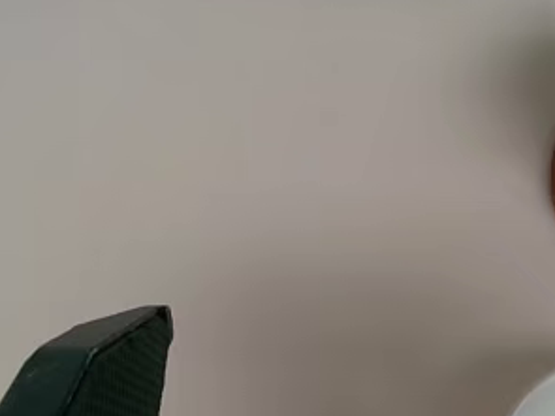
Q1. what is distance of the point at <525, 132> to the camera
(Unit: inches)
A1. approximately 13.8 in

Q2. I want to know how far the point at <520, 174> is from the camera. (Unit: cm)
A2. approximately 34.0 cm

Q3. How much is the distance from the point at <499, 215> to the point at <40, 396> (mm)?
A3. approximately 289 mm

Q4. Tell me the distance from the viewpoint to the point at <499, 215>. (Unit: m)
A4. approximately 0.333 m

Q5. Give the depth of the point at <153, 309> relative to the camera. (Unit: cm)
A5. approximately 10.0 cm

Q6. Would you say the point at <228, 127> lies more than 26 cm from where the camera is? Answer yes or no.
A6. yes

